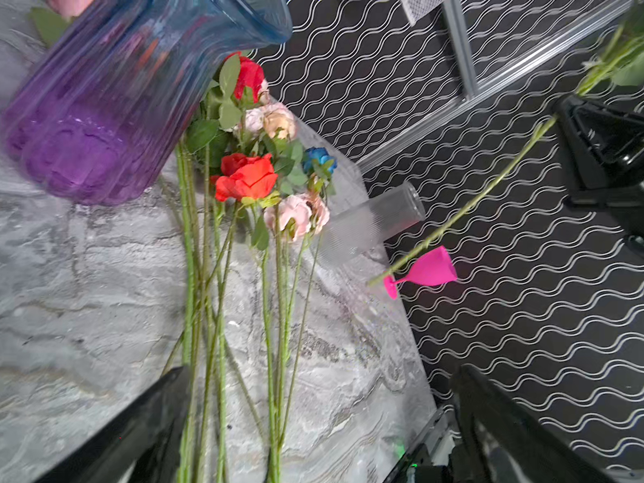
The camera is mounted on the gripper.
In standard pixel coordinates, does the red rose at <252, 181> have a smaller x-coordinate than the vase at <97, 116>?

No

Which direction should the vase be pushed, away from the camera or toward the camera, so it ends up the same distance from the lens as the red rose at <252, 181>?

Away from the camera

If the vase is pushed straight away from the red rose at <252, 181>, which way does the vase slide in the image, left or right?

Left

If this scene were split into depth-ordered layers for compositing, would the layer for the red rose at <252, 181> sit above the layer for the vase?

No

